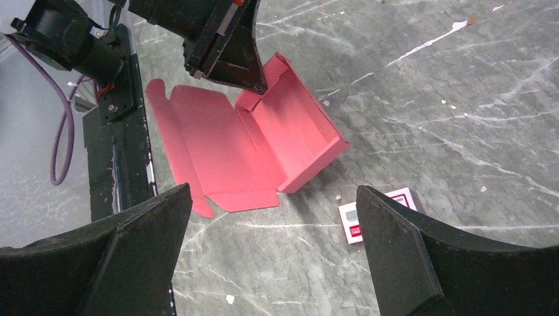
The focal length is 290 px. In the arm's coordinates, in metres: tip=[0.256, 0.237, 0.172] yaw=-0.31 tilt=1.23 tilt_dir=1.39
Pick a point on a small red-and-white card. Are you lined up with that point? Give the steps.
Small red-and-white card: at (346, 216)
Where the gripper would land, going straight down: (335, 224)
Gap right in the image ~ 0.014 m
Gap up in the image ~ 0.005 m
Image right, in the arm's axes = (cos(yaw), sin(yaw)) = (cos(-0.31), sin(-0.31)) = (0.952, -0.305)
Image up, in the arm's axes = (-sin(yaw), cos(yaw)) = (0.305, 0.952)
Move = gap right * image right + gap up * image up = 0.014 * (0.952, -0.305) + 0.005 * (0.305, 0.952) = (0.015, 0.000) m
Goal = tip + move = (0.256, 0.237) + (0.015, 0.000) = (0.271, 0.237) m
Distance to move = sqrt(0.015**2 + 0.000**2) = 0.015 m
Lined up (within 0.02 m)? 0.015 < 0.02, so yes
